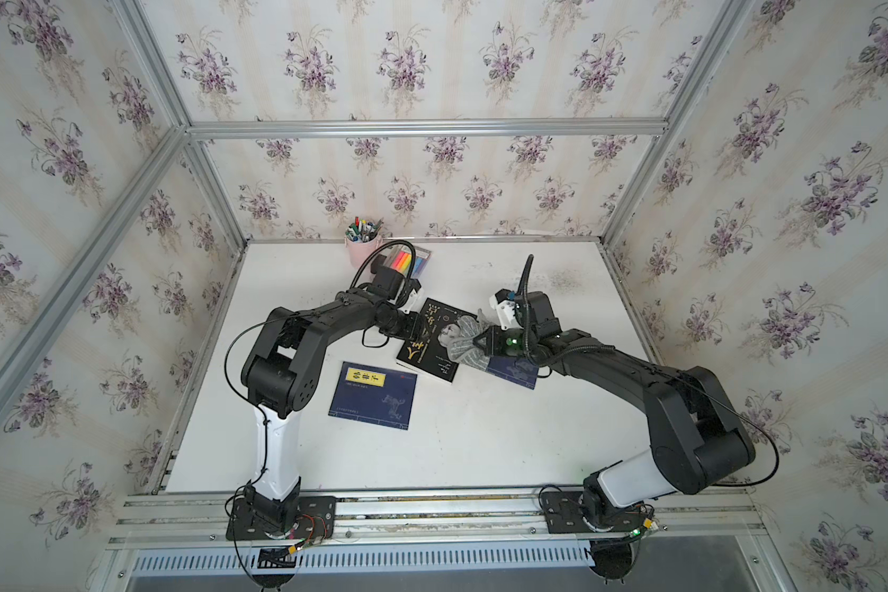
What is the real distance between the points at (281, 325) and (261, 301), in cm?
58.1
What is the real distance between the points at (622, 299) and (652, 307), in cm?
7.5
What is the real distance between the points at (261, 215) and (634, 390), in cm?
108.7
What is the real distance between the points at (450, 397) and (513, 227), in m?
0.633
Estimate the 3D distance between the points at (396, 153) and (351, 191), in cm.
18.4
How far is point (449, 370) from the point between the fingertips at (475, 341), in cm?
9.8
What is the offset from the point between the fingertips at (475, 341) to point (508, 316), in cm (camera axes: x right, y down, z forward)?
6.3, -6.5, -6.4
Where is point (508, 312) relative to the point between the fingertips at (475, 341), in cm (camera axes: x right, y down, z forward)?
6.2, -7.4, -6.2
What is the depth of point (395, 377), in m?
0.929
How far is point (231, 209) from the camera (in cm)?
117.0
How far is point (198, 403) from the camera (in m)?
0.903
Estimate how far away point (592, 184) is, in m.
1.140
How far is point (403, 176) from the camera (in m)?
1.130
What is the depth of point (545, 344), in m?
0.682
